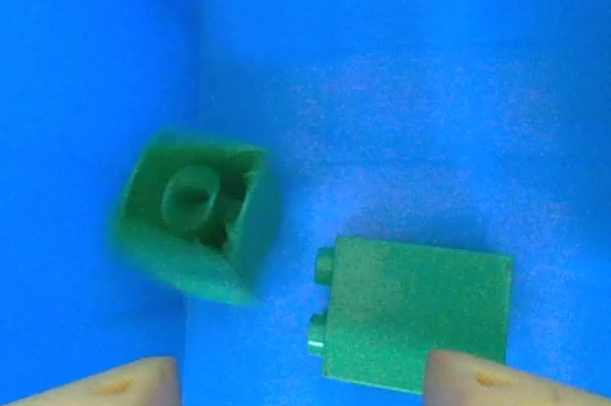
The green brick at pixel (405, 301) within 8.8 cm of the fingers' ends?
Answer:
Yes
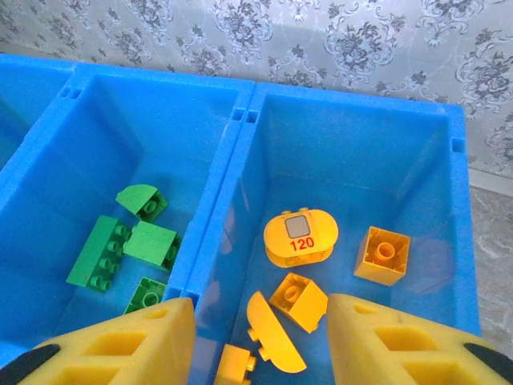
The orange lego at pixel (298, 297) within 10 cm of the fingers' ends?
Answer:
No
